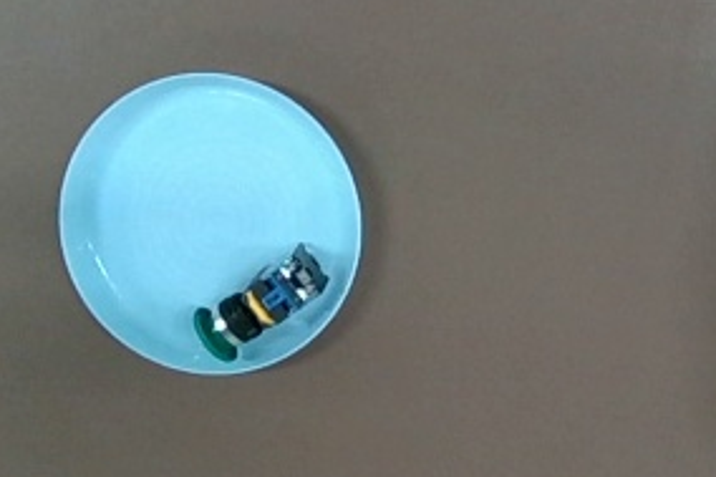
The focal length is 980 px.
the light blue plate depth (from camera): 0.61 m.
the light blue plate_width: 0.19 m.
